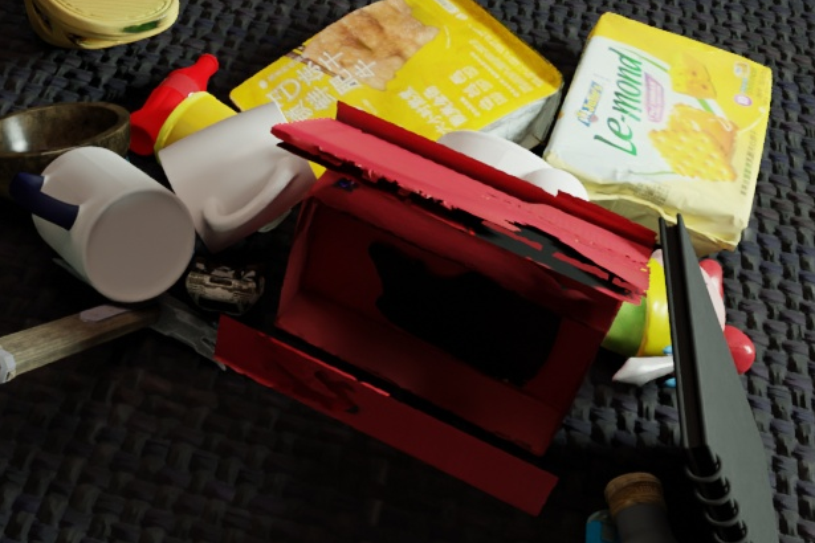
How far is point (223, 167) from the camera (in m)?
0.890
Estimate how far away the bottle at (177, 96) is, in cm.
98.9
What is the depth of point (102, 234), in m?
0.762
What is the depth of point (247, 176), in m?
0.782
